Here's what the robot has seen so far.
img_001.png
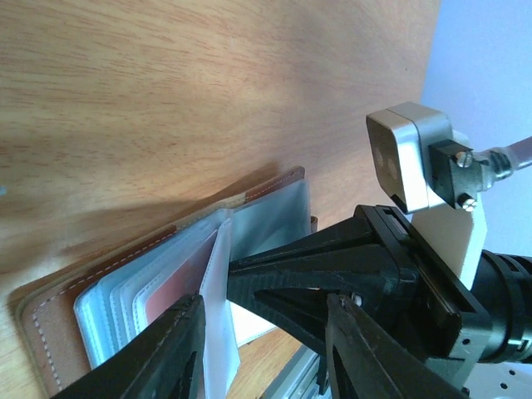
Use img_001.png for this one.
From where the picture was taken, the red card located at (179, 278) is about 12.2 centimetres away.
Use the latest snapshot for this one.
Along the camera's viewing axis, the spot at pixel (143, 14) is 10.2 centimetres out.
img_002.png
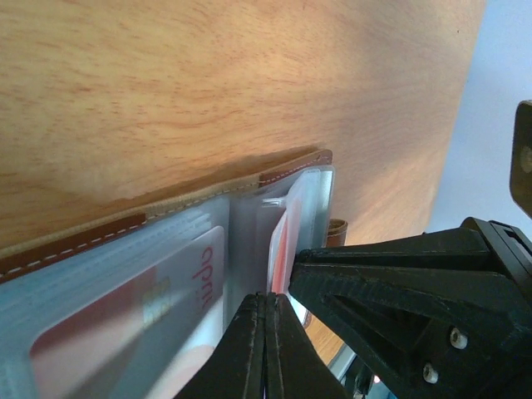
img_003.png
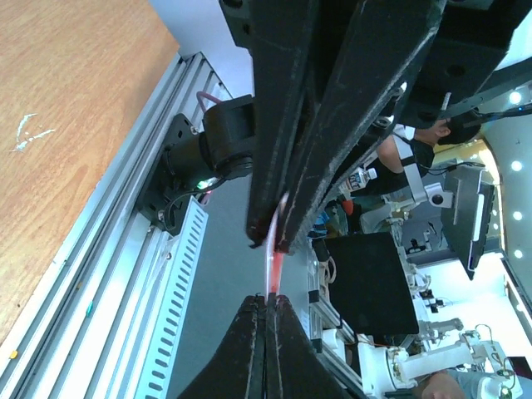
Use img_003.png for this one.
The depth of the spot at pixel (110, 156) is 36.8 centimetres.
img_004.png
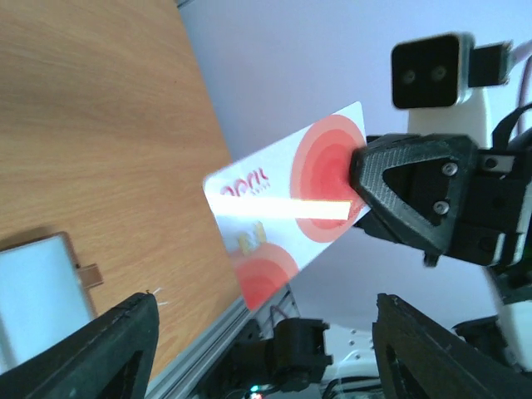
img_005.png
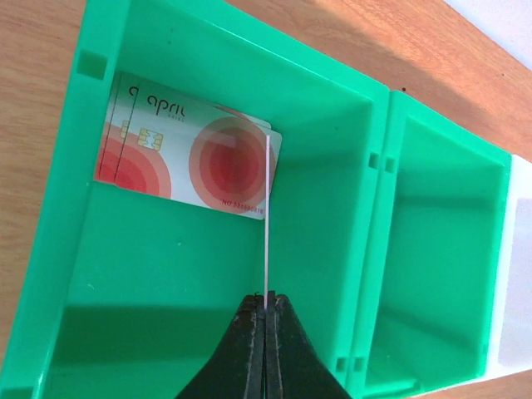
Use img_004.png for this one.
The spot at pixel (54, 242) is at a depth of 28.1 centimetres.
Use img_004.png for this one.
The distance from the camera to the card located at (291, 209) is 12.1 centimetres.
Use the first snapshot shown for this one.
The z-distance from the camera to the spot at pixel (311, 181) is 24.9 centimetres.
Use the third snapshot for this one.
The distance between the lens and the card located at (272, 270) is 11.0 centimetres.
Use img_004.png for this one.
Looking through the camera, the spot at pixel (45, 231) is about 31.0 centimetres away.
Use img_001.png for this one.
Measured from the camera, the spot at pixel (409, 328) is 13.8 centimetres away.
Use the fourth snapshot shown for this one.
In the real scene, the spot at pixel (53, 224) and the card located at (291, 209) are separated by 29.6 centimetres, point to point.
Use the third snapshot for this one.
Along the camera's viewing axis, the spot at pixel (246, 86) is 71.6 centimetres out.
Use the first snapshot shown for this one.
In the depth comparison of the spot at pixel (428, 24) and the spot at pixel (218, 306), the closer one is the spot at pixel (218, 306).
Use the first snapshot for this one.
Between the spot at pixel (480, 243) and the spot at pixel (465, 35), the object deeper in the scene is the spot at pixel (465, 35).
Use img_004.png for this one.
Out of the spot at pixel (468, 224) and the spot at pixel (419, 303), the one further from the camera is the spot at pixel (419, 303).
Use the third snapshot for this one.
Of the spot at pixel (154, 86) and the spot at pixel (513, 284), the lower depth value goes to the spot at pixel (154, 86).
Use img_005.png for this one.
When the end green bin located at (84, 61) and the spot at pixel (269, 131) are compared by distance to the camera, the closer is the end green bin located at (84, 61).
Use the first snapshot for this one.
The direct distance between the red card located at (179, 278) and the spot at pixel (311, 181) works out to 15.0 centimetres.
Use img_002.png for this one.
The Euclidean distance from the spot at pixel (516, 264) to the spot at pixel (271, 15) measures 12.8 centimetres.
